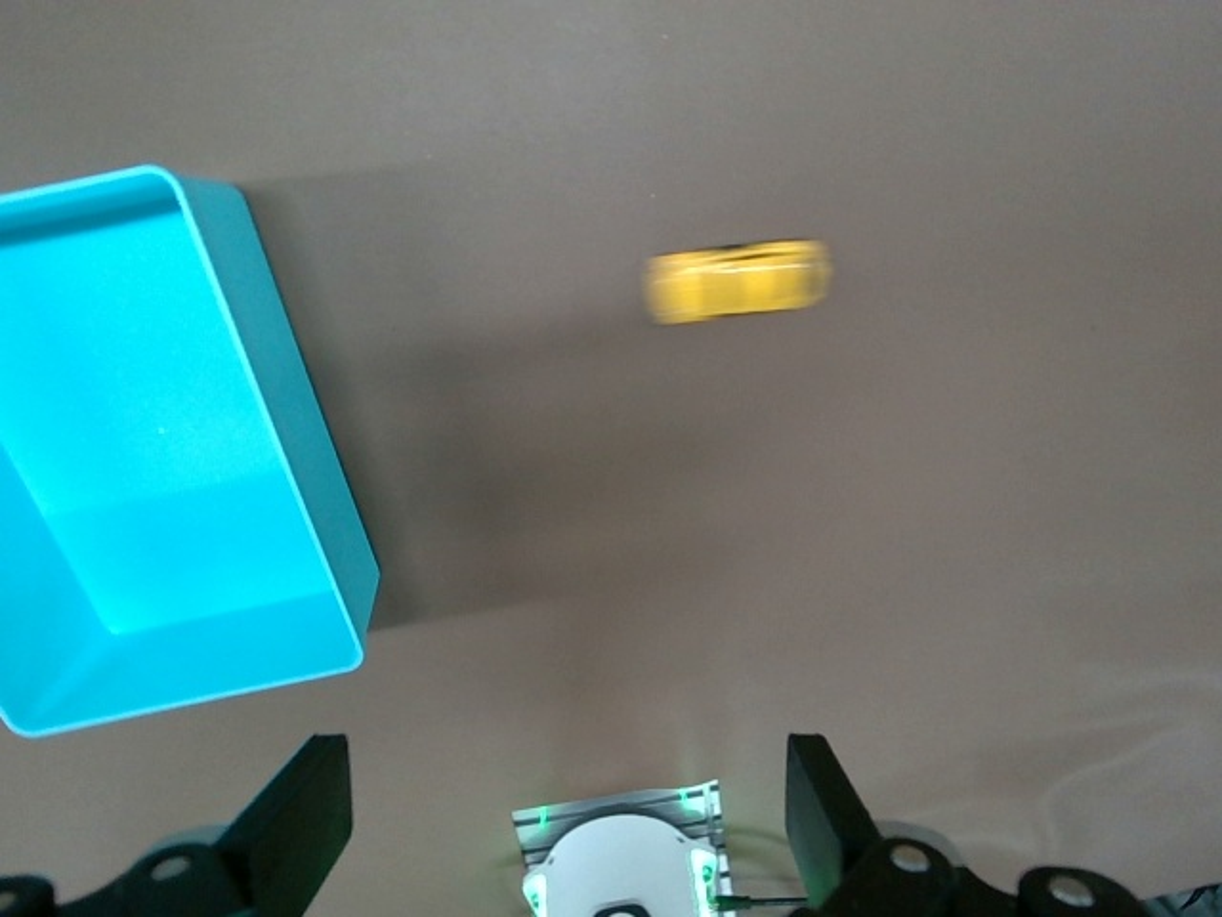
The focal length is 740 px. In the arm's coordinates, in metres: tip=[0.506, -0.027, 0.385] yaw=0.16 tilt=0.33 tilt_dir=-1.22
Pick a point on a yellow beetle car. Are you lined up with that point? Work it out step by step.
Yellow beetle car: pixel (783, 276)
Going straight down, the gripper lands at: (564, 332)
Offset right in the image: about 0.155 m
Offset up in the image: about 0.035 m
Image right, in the arm's axes = (cos(yaw), sin(yaw)) = (cos(0.16), sin(0.16)) = (0.987, 0.159)
Image up, in the arm's axes = (-sin(yaw), cos(yaw)) = (-0.159, 0.987)
Move = offset right * image right + offset up * image up = 0.155 * (0.987, 0.159) + 0.035 * (-0.159, 0.987) = (0.147, 0.059) m
Goal = tip + move = (0.506, -0.027) + (0.147, 0.059) = (0.653, 0.032) m
Distance to move = sqrt(0.147^2 + 0.059^2) = 0.158 m
Lined up (within 0.02 m)? 0.158 >= 0.02, so no
